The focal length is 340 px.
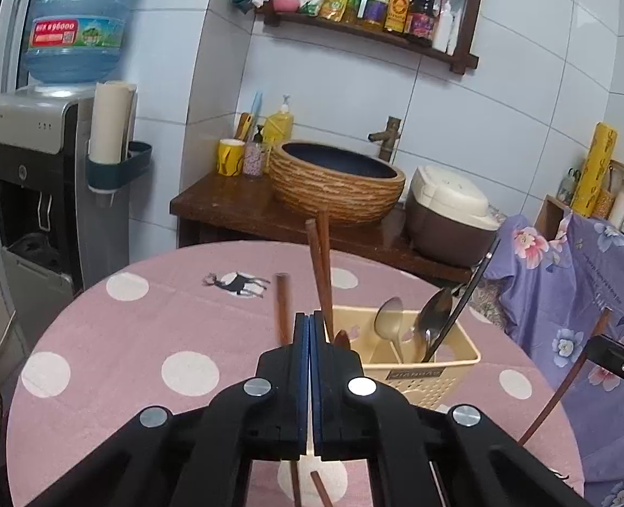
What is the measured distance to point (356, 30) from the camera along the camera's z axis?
86.8cm

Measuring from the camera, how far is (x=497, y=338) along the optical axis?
1.801ft

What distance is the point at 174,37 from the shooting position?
2.088ft

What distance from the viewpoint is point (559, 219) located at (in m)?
1.040

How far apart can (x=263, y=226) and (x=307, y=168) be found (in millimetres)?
169

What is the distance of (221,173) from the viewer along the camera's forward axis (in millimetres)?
1014

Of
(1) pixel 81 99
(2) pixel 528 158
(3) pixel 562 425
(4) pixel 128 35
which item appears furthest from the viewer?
(2) pixel 528 158

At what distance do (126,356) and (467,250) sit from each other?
2.393 feet

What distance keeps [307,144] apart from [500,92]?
2.453 feet

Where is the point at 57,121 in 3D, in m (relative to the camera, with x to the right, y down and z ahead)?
(-0.494, -0.248, 0.466)

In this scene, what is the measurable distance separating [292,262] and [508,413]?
0.468m

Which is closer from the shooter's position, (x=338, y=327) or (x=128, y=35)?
(x=338, y=327)

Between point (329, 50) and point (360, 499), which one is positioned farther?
point (329, 50)

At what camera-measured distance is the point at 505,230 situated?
2.636 feet

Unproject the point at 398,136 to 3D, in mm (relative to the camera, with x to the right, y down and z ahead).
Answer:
(287, -383, 1028)

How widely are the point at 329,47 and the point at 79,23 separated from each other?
31.28 inches

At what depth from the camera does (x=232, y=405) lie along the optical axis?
72mm

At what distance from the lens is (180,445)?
6.5cm

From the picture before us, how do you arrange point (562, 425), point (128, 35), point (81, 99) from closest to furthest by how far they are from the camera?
point (562, 425)
point (81, 99)
point (128, 35)

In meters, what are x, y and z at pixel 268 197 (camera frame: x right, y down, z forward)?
(-0.121, -0.156, 0.917)

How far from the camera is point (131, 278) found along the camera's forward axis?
476 mm

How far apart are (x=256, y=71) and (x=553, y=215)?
1.267 m

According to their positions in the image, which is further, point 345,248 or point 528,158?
point 528,158
